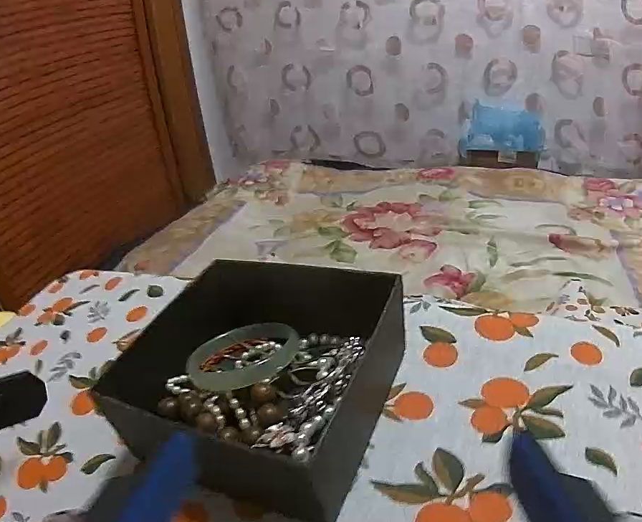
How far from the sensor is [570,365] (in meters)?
0.230

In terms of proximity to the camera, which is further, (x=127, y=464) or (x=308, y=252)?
(x=308, y=252)

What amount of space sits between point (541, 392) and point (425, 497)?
93mm

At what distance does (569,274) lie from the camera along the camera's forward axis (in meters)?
0.785

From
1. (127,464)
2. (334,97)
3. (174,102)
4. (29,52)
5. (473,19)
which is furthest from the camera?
(334,97)

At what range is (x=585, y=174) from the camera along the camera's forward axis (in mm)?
1741

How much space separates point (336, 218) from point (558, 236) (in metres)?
0.572

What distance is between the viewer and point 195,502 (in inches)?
7.63

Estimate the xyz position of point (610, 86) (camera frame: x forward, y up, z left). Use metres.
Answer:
(1.525, 0.814, -1.232)

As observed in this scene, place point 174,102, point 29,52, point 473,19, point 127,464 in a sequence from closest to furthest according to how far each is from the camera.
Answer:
1. point 127,464
2. point 29,52
3. point 174,102
4. point 473,19

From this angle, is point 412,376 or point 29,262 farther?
point 29,262

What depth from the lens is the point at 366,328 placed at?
25.9 cm

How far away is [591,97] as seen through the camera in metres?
1.594

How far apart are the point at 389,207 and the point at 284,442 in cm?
104.6

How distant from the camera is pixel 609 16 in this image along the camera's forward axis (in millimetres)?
1381

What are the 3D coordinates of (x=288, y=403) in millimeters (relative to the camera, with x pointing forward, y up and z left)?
(226, -75, 18)

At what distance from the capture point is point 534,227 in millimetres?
991

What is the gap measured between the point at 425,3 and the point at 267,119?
0.981m

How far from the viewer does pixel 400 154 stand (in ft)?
6.834

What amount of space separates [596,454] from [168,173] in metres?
1.381

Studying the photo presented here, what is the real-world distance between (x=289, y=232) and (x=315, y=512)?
3.255 ft

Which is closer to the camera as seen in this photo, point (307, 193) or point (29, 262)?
point (29, 262)

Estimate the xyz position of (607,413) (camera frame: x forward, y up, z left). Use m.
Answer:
(0.194, -0.079, -0.157)
